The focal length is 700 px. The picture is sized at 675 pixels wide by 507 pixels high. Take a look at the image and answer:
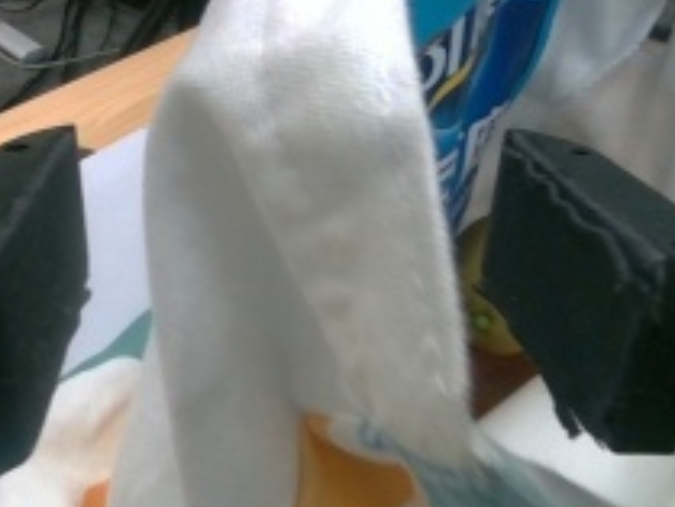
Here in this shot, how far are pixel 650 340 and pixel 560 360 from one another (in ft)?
0.057

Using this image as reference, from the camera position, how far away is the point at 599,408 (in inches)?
3.59

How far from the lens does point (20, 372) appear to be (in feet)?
0.262

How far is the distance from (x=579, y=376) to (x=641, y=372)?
0.010 meters

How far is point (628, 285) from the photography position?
0.084 metres

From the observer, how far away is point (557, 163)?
0.102 m

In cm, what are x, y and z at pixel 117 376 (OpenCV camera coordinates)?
(-9.5, 5.3, 29.3)

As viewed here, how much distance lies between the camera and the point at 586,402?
0.308ft

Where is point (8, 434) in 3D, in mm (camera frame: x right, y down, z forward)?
(-40, 22, 81)

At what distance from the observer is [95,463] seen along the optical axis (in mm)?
266

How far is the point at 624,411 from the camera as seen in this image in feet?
0.290

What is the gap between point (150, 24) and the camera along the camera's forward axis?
1.526 m

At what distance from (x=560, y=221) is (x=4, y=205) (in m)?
0.071

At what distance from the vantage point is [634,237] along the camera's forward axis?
84 mm

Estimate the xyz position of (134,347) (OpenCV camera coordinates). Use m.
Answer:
(-0.092, 0.042, 0.307)
